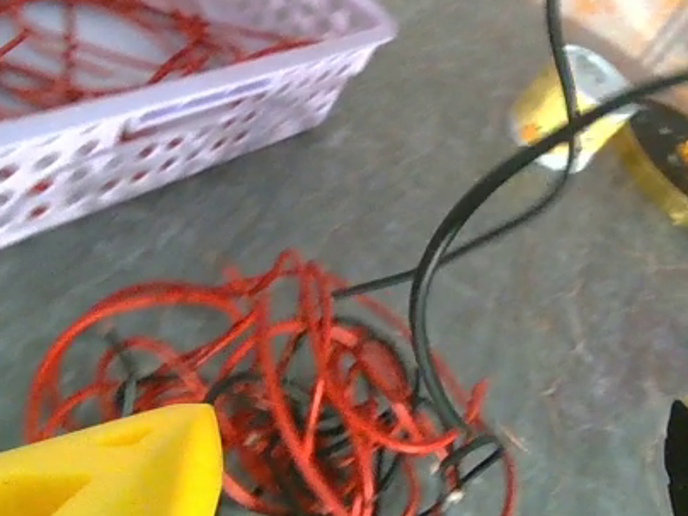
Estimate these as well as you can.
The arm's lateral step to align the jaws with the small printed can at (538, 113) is 2.8 inches right.
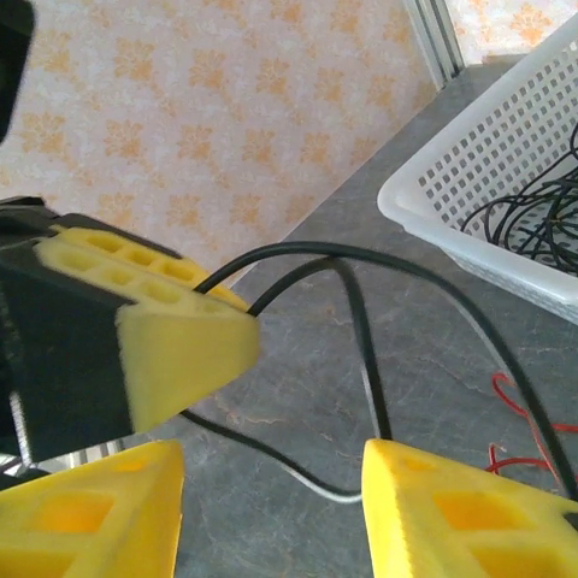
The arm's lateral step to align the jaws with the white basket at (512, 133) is 8.6 inches right.
